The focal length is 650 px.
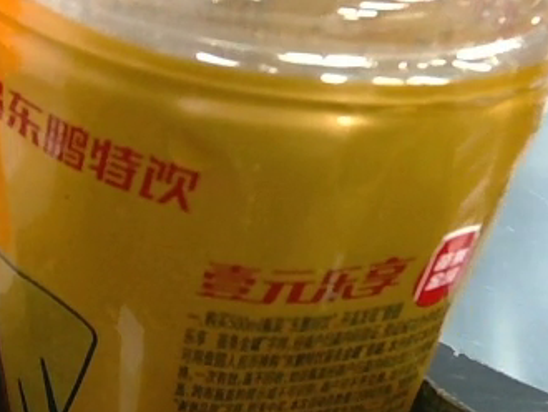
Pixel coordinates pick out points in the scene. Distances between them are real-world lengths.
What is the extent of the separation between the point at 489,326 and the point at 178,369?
47.0 cm

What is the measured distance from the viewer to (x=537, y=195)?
1.887ft

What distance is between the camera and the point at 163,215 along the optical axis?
5.7 cm

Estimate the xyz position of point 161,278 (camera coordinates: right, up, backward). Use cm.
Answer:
(-1.1, -0.7, -6.0)

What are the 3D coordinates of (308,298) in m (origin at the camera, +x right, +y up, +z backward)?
(0.003, -0.009, -0.063)

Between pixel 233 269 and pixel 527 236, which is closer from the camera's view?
pixel 233 269

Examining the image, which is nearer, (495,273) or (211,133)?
(211,133)

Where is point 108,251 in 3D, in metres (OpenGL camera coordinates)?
(-0.016, -0.004, -0.060)

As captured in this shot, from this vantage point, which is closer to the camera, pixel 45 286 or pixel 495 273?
pixel 45 286

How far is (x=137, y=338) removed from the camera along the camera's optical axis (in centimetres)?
6.5

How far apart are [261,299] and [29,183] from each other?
25mm

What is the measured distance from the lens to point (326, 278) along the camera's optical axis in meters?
0.062

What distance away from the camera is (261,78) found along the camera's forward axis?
51 mm

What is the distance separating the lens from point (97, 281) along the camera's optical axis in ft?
0.206

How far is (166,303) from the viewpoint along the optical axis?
0.203 ft

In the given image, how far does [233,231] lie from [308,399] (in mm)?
25

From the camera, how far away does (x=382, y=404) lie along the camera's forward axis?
8.0cm

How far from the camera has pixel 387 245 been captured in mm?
62

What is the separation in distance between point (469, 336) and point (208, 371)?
1.503ft

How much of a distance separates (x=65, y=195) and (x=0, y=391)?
0.202 ft

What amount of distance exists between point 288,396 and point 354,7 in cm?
4.0
